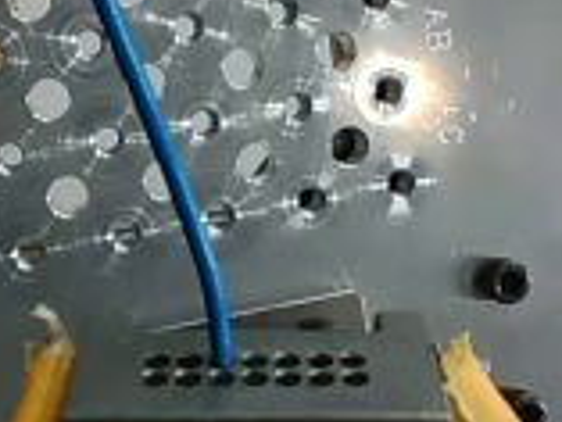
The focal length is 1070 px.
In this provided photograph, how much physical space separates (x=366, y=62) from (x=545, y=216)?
2.09 inches

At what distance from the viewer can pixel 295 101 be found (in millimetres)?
228

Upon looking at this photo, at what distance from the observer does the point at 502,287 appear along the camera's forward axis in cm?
23.8

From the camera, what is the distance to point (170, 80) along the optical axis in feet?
0.720

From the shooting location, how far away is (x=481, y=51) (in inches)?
9.12

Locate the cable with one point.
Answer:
(134, 69)

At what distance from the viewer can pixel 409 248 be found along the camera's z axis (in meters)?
0.234

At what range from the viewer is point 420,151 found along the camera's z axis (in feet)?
0.761

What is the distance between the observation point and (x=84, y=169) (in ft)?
0.717

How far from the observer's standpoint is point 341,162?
0.754ft

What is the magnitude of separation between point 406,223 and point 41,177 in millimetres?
78

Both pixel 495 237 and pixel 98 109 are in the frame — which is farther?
pixel 495 237

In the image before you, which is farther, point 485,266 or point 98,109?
point 485,266

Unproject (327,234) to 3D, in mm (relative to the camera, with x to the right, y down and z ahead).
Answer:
(10, 5, 230)

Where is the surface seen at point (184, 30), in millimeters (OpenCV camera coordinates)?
(-20, -37, 221)

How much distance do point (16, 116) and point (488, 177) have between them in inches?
3.98

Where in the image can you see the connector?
(263,402)

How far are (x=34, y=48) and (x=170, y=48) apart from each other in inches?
1.07
